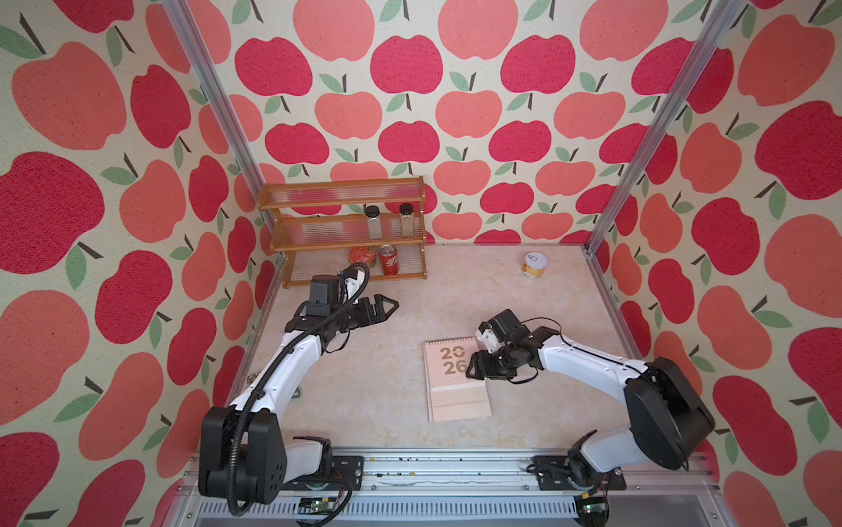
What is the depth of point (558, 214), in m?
1.152
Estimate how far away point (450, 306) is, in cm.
106.2
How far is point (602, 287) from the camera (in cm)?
114.9
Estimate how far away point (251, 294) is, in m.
1.048
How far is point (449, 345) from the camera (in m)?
0.923
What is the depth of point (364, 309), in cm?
74.1
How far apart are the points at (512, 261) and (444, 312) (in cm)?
34.0
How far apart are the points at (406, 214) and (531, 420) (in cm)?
67.0
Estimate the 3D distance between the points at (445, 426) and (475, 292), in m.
0.446
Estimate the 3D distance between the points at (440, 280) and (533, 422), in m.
0.516
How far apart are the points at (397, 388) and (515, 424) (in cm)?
32.2
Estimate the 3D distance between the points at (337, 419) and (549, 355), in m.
0.559
